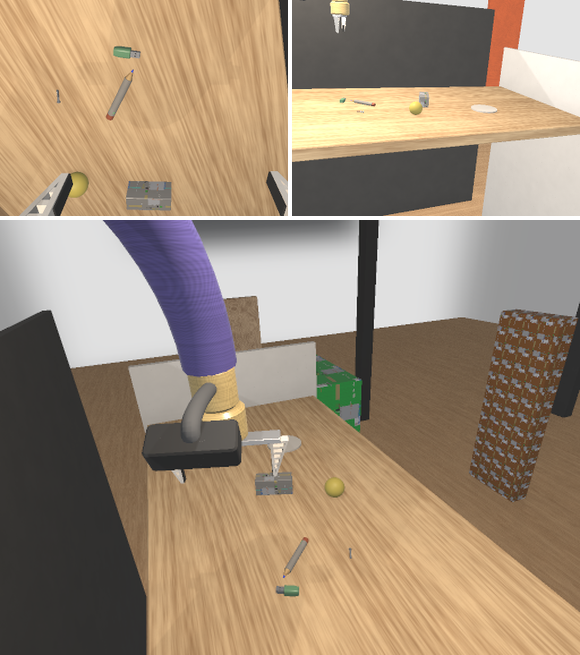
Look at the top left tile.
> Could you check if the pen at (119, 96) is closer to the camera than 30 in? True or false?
true
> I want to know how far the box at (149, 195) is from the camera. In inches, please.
About 17.0 in from the camera.
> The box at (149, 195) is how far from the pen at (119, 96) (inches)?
It comes to 7.3 in.
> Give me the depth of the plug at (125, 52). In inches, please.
It's about 12.2 in away.
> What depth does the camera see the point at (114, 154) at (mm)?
Its depth is about 426 mm.
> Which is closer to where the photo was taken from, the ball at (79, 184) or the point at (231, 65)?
The point at (231, 65), I think.
